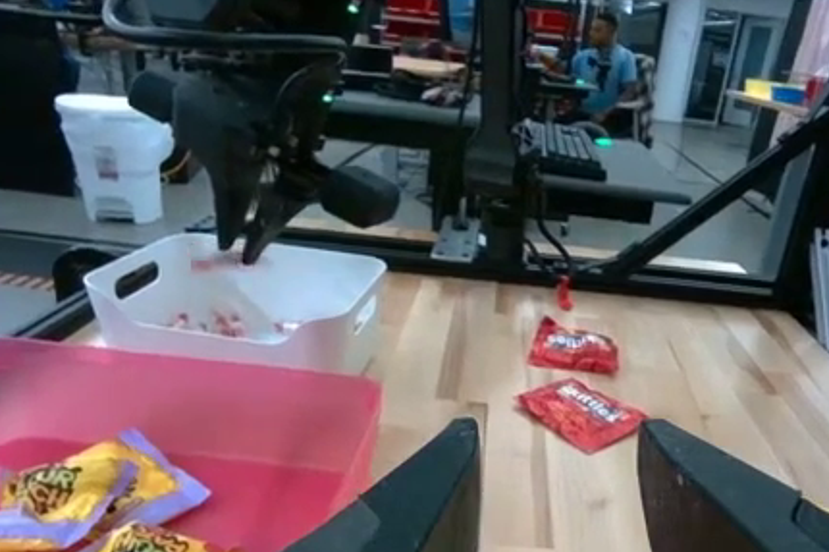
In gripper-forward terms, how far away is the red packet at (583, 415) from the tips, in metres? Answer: Looks like 0.344 metres.
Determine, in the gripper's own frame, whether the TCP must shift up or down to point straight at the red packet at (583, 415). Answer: For pointing at the red packet at (583, 415), the required vertical shift in the gripper's frame is down.
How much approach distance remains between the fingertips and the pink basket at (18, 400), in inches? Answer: 10.1 inches from the fingertips.
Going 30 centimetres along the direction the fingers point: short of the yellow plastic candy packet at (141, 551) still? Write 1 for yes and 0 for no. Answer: 0
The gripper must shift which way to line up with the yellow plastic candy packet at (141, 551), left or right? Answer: Easy: left.
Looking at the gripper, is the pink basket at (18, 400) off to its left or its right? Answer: I'd say left.
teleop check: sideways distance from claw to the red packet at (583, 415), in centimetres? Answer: About 5.0 centimetres right.
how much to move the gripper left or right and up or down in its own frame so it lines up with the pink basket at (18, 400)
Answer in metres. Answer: It's 0.319 metres left and 0.116 metres down in the gripper's frame.
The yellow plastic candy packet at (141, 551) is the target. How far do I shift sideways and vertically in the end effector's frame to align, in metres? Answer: Go 0.178 metres left and 0.135 metres down.
